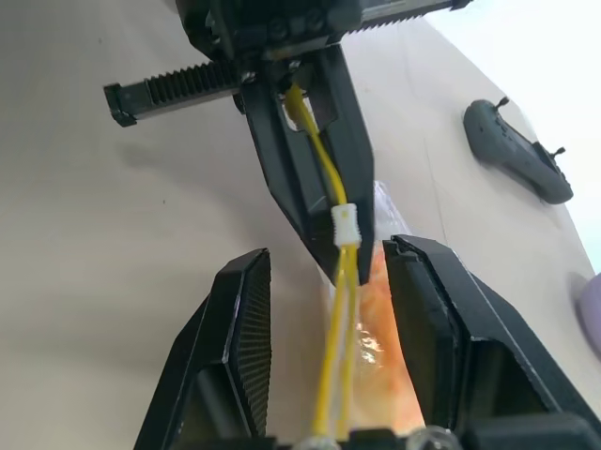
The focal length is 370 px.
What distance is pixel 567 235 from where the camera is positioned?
490 millimetres

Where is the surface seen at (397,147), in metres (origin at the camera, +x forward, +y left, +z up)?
(0.285, -0.078, 0.059)

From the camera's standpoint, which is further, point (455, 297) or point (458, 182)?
point (458, 182)

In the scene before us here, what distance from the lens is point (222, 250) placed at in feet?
0.485

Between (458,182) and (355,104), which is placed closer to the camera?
(355,104)

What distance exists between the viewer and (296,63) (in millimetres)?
114

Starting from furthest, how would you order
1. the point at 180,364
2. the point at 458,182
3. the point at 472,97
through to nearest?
1. the point at 472,97
2. the point at 458,182
3. the point at 180,364

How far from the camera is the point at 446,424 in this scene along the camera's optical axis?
0.212ft

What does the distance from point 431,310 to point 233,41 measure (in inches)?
3.28

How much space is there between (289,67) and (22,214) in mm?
93

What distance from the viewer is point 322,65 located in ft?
0.370

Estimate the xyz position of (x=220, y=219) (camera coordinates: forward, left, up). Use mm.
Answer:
(153, 31, 2)

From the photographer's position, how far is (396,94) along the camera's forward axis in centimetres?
32.9

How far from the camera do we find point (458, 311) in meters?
0.063

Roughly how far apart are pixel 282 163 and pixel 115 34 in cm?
10.6

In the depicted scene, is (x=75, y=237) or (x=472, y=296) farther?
(x=75, y=237)

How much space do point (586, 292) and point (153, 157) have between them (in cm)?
44.7

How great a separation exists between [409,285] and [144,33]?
0.547ft

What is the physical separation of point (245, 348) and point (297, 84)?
87mm

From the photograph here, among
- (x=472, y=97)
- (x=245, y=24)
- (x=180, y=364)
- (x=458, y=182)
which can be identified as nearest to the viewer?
(x=180, y=364)

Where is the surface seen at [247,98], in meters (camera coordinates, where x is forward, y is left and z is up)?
(0.115, 0.015, 0.039)

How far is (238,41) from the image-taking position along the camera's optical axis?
99 millimetres

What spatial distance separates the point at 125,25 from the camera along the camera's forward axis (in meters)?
0.164
